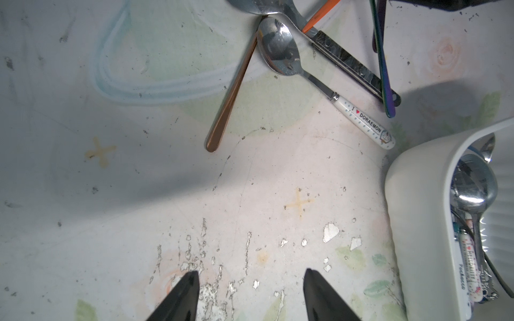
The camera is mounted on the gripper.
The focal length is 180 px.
| the white-handled Doraemon spoon at pixel (278, 46) separation from fingertips | 0.171 m. |
| claw tip to the storage box at pixel (411, 211) distance | 0.167 m. |
